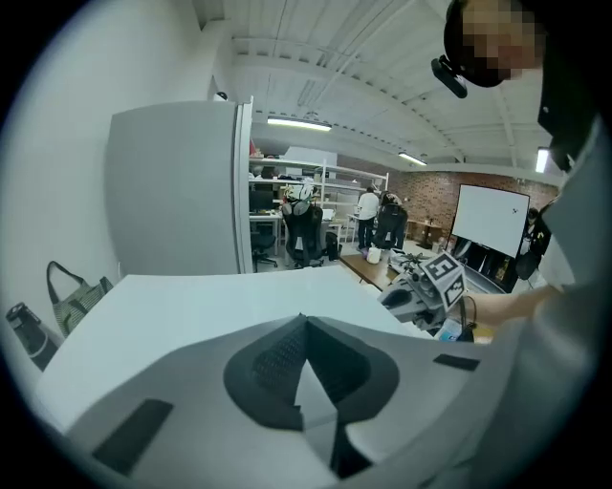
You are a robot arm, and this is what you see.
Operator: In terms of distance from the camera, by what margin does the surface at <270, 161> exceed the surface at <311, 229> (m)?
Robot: 1.31 metres
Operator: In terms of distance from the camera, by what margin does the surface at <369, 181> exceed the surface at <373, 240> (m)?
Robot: 1.59 metres
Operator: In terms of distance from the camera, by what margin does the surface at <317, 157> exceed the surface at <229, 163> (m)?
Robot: 3.55 metres
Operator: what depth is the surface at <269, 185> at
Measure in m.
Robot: 3.51 metres
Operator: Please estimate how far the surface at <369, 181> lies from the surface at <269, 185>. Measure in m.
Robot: 3.18 metres
